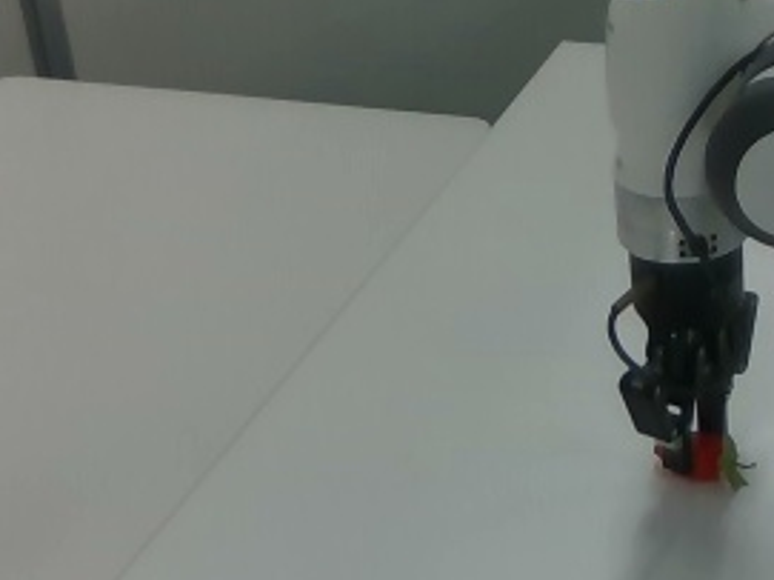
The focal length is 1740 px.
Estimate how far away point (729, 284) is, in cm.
112.7
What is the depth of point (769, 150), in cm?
94.2
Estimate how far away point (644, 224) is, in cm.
109.2
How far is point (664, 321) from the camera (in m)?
1.14
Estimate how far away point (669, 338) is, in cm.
114.6
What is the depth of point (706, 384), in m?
1.23
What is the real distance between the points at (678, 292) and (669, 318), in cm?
2.1
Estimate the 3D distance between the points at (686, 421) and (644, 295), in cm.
10.2
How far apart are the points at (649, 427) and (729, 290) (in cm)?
11.2
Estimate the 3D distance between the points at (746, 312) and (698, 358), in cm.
7.4
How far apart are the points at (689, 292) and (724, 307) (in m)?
0.03
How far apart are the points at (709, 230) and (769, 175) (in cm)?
13.9
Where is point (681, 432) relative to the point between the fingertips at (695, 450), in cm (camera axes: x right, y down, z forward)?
-1.7, -1.0, -5.2
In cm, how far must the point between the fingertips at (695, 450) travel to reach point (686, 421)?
5.6
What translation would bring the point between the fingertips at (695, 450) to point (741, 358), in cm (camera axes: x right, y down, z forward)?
3.0, -6.4, -1.7
